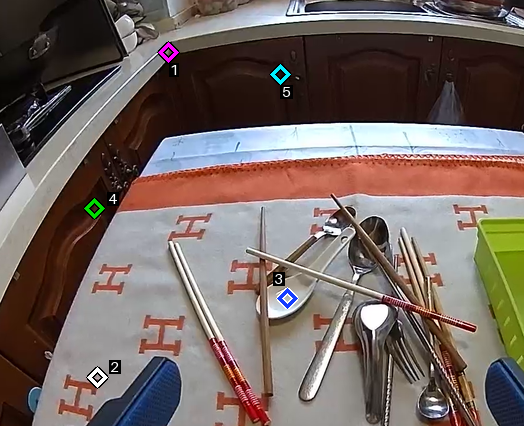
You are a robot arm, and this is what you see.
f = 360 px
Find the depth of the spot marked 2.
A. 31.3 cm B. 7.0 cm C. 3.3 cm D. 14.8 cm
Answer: A
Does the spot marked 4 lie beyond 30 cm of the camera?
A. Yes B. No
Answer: A
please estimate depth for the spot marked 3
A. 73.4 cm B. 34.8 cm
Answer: B
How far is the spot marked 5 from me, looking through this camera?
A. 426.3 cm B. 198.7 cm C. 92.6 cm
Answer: C
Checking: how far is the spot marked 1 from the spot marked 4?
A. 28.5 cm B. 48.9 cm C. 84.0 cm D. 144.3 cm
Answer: B
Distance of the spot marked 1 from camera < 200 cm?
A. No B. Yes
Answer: B
